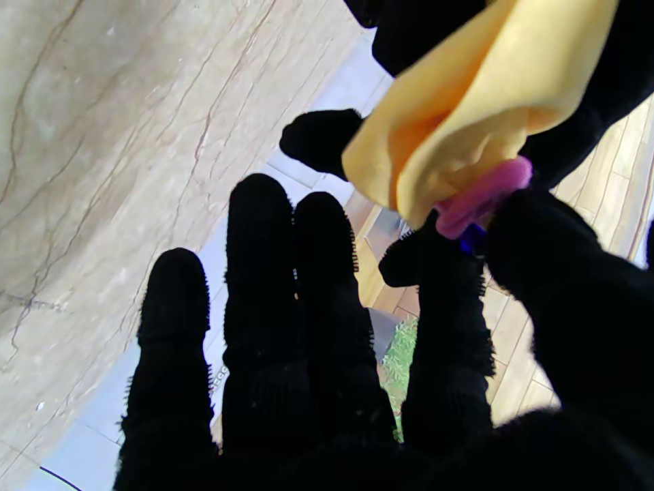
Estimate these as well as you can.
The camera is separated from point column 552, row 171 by 11.3 centimeters.
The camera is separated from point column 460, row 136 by 7.3 centimeters.
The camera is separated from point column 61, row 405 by 32.9 centimeters.
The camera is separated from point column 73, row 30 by 14.7 centimeters.
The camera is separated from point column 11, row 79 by 13.7 centimeters.
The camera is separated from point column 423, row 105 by 7.0 centimeters.
